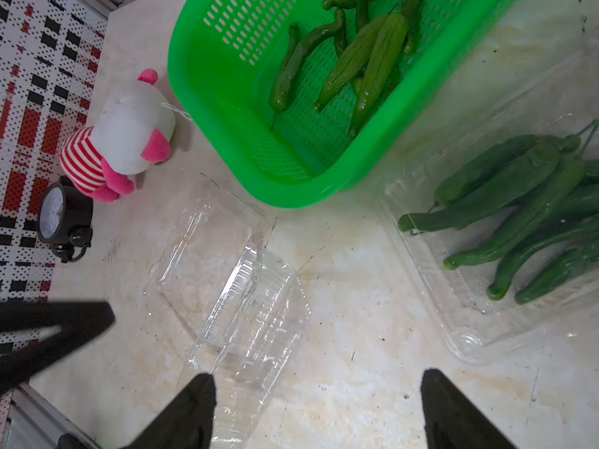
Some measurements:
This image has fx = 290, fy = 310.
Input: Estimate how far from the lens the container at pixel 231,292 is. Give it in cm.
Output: I'd say 34.1 centimeters.
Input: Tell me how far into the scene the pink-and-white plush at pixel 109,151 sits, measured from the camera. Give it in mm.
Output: The depth is 382 millimeters.
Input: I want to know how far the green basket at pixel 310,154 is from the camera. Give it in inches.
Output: It's 12.4 inches away.
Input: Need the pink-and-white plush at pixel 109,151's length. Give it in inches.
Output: It's about 7.4 inches long.
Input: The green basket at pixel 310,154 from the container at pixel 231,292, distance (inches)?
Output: I'd say 6.9 inches.
